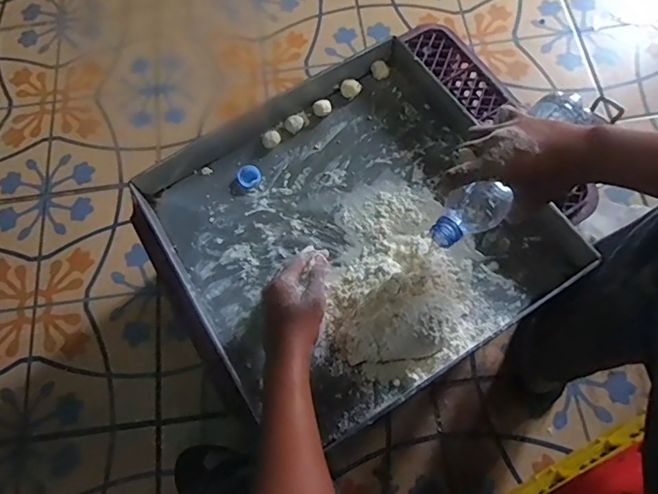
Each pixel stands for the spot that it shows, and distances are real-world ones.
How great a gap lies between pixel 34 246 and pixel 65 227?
7.0 centimetres

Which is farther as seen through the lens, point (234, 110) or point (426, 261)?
point (234, 110)

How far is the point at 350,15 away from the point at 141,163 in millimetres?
624

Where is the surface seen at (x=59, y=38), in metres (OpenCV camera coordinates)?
(-0.684, -0.529, 1.223)

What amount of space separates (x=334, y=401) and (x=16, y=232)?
81.1 cm

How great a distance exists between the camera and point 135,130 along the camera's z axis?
1.124 m

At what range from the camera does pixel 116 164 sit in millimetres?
1077

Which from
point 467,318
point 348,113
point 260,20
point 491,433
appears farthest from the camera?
point 260,20

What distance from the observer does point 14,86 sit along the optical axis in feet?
3.812

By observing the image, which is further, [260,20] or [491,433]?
[260,20]

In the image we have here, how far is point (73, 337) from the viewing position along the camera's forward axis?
925mm

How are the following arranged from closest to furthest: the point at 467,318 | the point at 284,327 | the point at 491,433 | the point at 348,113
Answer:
the point at 284,327 → the point at 467,318 → the point at 348,113 → the point at 491,433

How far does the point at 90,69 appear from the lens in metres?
1.191

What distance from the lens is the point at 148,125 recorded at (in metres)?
1.131

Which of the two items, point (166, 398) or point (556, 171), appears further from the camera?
point (166, 398)

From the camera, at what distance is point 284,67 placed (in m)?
1.111

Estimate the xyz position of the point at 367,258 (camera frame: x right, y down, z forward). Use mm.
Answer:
(53, 16, 663)

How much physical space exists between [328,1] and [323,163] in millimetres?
690

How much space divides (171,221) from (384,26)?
2.569 ft

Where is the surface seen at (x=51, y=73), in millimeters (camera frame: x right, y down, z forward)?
(-680, -423, 1179)

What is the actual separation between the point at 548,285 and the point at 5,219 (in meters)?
1.052

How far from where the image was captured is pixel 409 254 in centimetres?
65.7

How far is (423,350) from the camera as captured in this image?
60.2 cm
